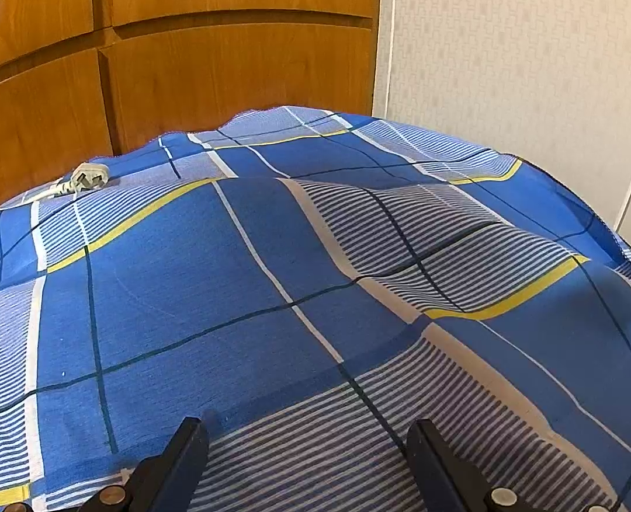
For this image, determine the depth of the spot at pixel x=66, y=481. 8.7 cm.
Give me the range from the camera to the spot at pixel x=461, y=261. 19.4 cm.
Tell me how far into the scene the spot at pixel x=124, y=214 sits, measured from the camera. 21.6 cm.
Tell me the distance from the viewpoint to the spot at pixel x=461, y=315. 16.2 cm.
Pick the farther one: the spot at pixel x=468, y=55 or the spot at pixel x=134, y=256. The spot at pixel x=468, y=55.
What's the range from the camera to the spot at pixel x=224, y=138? 40.6 cm.
